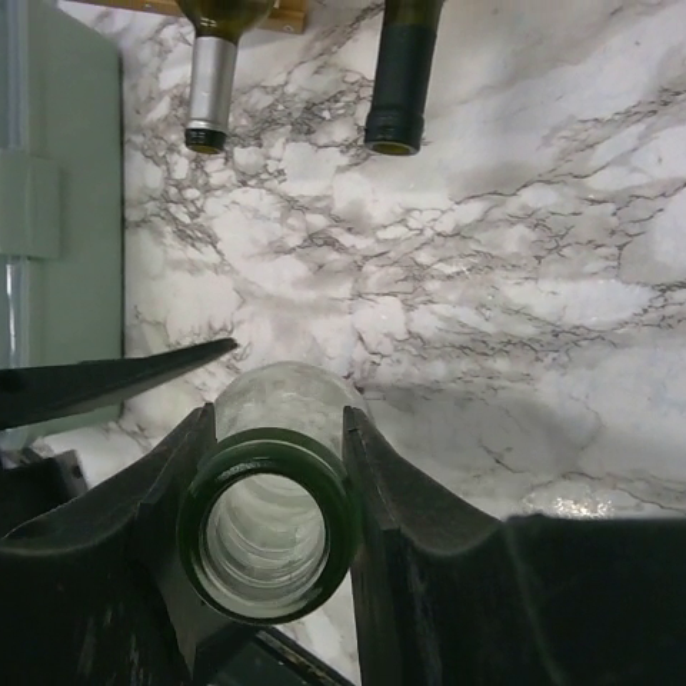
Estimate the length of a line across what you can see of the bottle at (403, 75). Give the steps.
True size ~ 2.6 cm
Endpoints: (376, 71), (429, 79)
Size in pixels = sqrt((429 - 376)**2 + (79 - 71)**2) = 54 px
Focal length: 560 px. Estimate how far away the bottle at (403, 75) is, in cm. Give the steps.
Depth = focal length * true size / size in pixels = 560 * 2.6 / 54 = 27.0 cm
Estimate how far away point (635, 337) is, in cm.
28.4
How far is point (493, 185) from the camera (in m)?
0.332
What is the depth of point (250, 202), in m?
0.464
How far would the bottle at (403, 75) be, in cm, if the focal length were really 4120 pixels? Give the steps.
Depth = focal length * true size / size in pixels = 4120 * 2.6 / 54 = 198.4 cm
